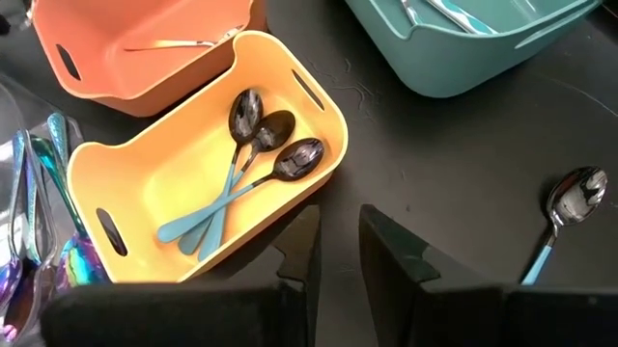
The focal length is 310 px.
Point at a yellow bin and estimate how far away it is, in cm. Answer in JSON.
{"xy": [151, 178], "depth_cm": 31.5}
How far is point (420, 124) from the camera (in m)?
0.305
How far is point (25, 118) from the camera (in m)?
0.367
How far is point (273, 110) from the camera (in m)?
0.323
